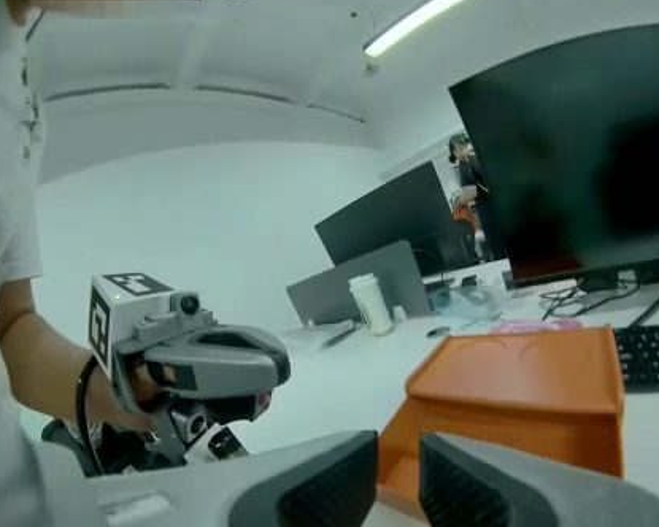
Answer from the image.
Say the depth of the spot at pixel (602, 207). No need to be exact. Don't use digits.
Twenty-one centimetres
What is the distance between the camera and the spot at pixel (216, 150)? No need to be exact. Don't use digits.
Two hundred twenty-seven centimetres
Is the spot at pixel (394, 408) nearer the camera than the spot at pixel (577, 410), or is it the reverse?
The spot at pixel (577, 410)
